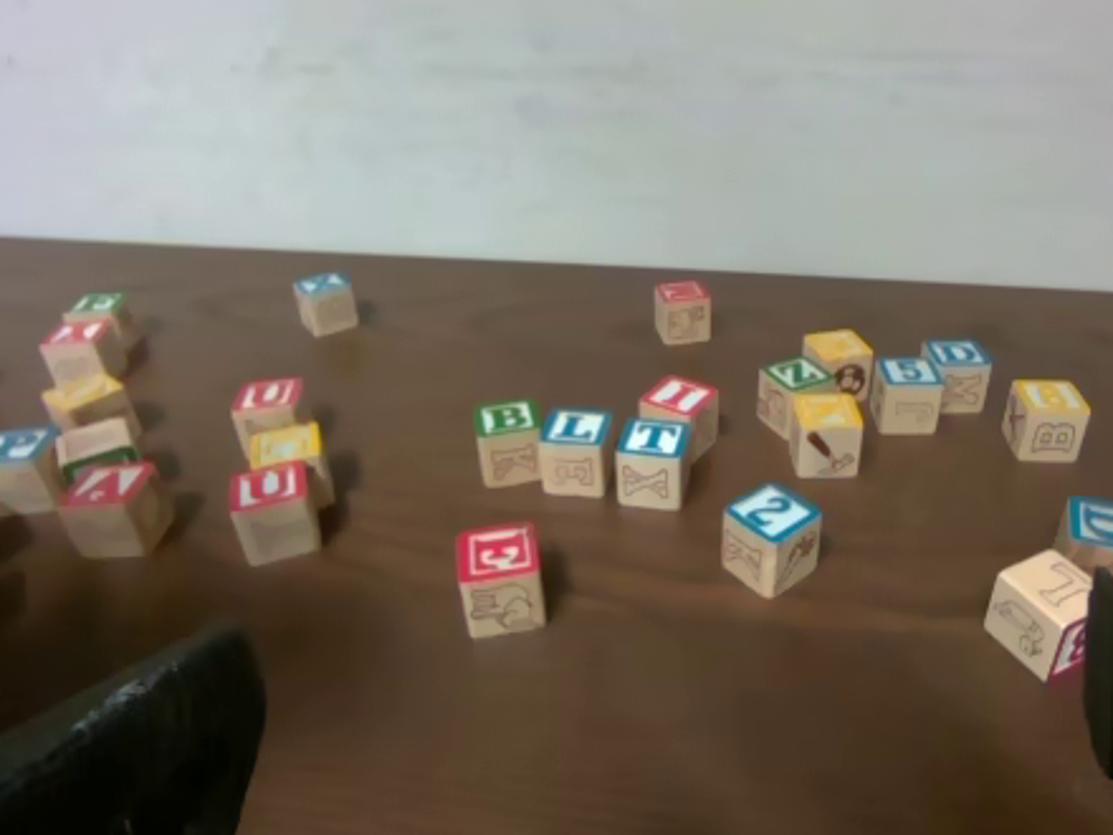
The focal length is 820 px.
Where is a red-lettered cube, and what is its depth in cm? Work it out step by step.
Location: (274, 509)
Edges: (263, 468), (283, 557)
Size in pixels = sqrt((283 - 263)**2 + (557 - 468)**2) = 91 px
True size ~ 3.9 cm
Distance = focal length * true size / size in pixels = 820 * 3.9 / 91 = 35.1 cm
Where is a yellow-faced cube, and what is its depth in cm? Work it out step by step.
Location: (1043, 421)
Edges: (1045, 380), (1045, 461)
Size in pixels = 461 - 380 = 81 px
True size ~ 4.1 cm
Distance = focal length * true size / size in pixels = 820 * 4.1 / 81 = 41.5 cm
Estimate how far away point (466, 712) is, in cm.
28.7
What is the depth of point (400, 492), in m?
0.397
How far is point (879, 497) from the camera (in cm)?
38.9
